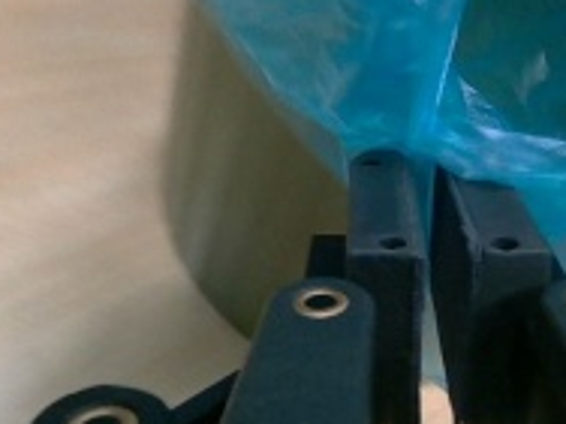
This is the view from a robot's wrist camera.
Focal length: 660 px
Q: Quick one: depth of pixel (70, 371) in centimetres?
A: 20
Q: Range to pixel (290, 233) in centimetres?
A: 18
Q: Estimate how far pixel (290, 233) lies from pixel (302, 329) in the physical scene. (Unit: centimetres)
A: 11
